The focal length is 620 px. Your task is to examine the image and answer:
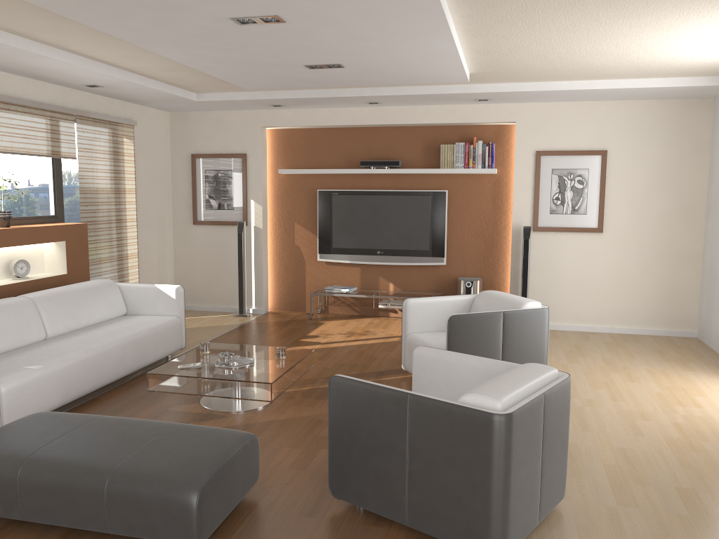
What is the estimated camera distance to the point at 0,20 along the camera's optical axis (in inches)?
156

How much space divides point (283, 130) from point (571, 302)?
401cm

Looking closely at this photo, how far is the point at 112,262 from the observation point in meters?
6.76

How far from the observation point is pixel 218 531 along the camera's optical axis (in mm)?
2793

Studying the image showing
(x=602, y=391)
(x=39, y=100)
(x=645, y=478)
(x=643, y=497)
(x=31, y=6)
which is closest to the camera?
(x=643, y=497)

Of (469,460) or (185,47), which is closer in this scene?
(469,460)

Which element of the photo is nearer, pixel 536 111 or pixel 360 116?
pixel 536 111

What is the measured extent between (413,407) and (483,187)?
16.4 ft

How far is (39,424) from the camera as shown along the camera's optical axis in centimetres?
312

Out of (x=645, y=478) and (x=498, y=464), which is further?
(x=645, y=478)

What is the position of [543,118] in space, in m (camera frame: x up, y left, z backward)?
(1.65, -2.01, -6.80)

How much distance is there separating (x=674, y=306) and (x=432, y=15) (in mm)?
4749

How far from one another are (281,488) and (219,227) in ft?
16.8

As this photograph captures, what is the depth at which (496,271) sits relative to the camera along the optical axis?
735 centimetres

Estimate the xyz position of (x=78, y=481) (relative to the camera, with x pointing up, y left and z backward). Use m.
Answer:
(-0.90, 1.19, -2.65)

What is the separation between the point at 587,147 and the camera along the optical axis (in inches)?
265

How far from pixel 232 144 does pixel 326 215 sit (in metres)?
1.45

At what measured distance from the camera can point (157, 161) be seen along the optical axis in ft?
24.9

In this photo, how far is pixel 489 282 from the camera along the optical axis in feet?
24.2

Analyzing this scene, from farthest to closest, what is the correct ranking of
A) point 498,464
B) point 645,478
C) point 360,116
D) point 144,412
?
point 360,116
point 144,412
point 645,478
point 498,464

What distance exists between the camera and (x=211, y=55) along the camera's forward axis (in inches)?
180

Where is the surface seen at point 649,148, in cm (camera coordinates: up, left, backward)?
(128, -307, -659)

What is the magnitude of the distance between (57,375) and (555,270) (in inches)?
201
